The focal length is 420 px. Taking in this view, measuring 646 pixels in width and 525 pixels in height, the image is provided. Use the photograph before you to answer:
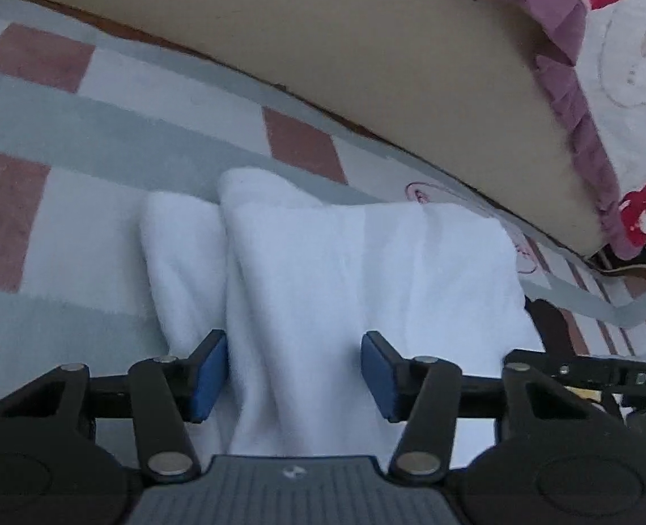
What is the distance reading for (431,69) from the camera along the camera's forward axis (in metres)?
0.39

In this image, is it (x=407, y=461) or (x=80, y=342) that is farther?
(x=80, y=342)

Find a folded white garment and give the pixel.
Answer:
(343, 265)

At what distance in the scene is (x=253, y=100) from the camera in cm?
31.0

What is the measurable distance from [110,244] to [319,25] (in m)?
0.28

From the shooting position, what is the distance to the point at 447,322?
0.21m

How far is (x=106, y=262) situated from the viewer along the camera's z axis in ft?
0.51

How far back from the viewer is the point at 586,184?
61.4 cm

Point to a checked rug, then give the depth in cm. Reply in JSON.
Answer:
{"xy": [2, 164], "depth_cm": 14.3}

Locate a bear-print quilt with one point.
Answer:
(627,5)

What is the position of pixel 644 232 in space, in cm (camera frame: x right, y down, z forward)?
(69.2, -6.1, 72.2)

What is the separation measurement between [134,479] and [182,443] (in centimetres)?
1.2

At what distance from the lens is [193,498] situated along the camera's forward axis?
0.05 m

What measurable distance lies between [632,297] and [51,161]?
1.13 meters

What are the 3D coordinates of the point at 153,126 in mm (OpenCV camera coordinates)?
(-95, -78, 221)

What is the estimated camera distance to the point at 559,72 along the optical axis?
40.6cm

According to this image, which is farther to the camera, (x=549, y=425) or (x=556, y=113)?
(x=556, y=113)

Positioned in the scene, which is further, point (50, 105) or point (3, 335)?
point (50, 105)

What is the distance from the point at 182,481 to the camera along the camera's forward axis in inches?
2.32

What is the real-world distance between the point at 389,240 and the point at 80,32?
9.76 inches
